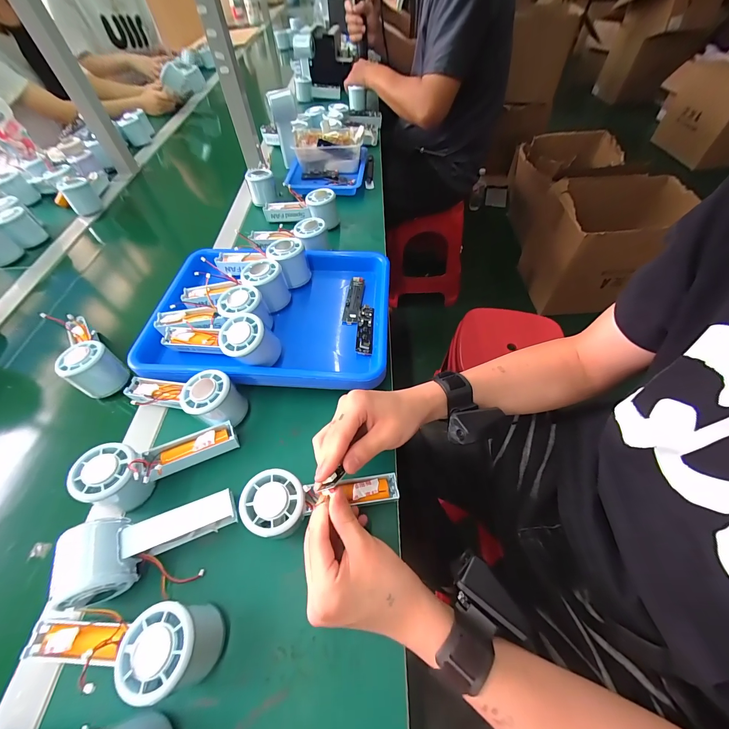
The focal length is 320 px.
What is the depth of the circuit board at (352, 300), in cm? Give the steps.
Edges: (358, 277), (349, 324)
Physical size ≈ 7.5 cm
Size in pixels = √((358 − 349)² + (324 − 277)²) = 48 px
Distance = focal length × physical size ÷ size in pixels = 320 × 7.5 ÷ 48 = 50.0 cm
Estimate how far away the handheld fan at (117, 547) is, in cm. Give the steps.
Edges: (52, 573), (235, 521)
Physical size ≈ 18.7 cm
Size in pixels = √((235 − 52)² + (573 − 521)²) = 190 px
Distance = focal length × physical size ÷ size in pixels = 320 × 18.7 ÷ 190 = 31.5 cm
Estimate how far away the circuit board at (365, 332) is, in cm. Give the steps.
Edges: (366, 304), (363, 355)
Physical size ≈ 7.3 cm
Size in pixels = √((366 − 363)² + (355 − 304)²) = 51 px
Distance = focal length × physical size ÷ size in pixels = 320 × 7.3 ÷ 51 = 45.8 cm
